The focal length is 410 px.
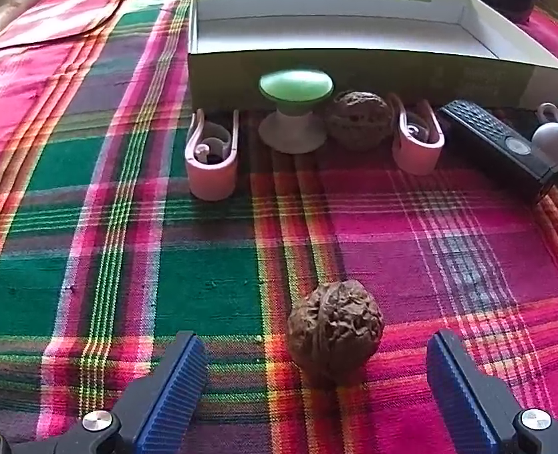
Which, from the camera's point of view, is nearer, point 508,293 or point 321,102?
point 508,293

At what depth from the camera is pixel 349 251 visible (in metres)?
0.154

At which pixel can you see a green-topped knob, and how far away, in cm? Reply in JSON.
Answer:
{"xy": [295, 109], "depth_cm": 17.5}

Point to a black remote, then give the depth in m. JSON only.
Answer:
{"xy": [498, 149], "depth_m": 0.167}

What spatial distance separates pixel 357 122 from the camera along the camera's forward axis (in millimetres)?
177

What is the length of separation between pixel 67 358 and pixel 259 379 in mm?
66

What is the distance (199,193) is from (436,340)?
0.354ft

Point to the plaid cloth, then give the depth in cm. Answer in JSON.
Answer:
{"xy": [48, 286], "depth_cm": 14.0}

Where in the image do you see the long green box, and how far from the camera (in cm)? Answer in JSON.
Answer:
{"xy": [367, 72], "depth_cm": 19.9}

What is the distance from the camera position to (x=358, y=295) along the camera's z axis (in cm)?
11.5

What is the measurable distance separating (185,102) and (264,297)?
0.427ft

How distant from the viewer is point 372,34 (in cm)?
28.9

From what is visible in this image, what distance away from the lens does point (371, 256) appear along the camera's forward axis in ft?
0.498

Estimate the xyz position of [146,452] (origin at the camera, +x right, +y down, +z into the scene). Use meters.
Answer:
(-0.027, 0.045, 0.070)

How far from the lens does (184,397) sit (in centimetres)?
9.8

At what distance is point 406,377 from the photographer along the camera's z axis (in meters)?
0.120

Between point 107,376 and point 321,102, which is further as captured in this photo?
point 321,102

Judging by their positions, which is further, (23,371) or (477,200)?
(477,200)

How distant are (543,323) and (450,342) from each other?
64 mm

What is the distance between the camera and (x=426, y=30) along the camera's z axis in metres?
0.304

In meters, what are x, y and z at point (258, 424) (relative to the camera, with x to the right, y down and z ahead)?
(-0.007, 0.058, 0.111)
